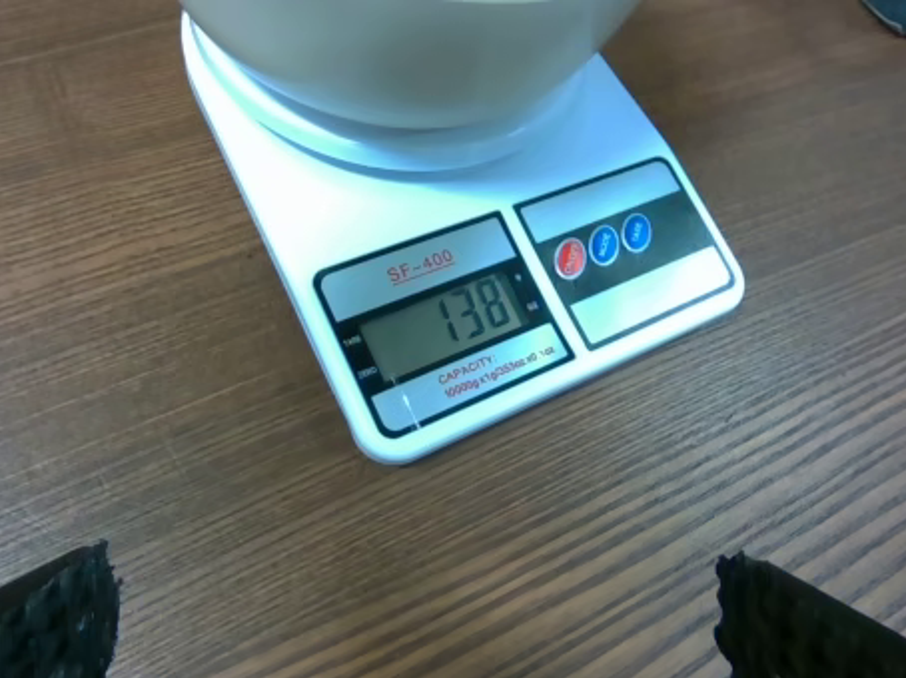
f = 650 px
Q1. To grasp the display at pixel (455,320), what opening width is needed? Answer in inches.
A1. 0.7 inches

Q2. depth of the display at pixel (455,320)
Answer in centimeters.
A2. 20.1 centimeters

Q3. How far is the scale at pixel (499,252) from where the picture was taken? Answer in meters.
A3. 0.211 meters

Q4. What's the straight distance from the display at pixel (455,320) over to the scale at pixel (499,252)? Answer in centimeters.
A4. 2.9 centimeters

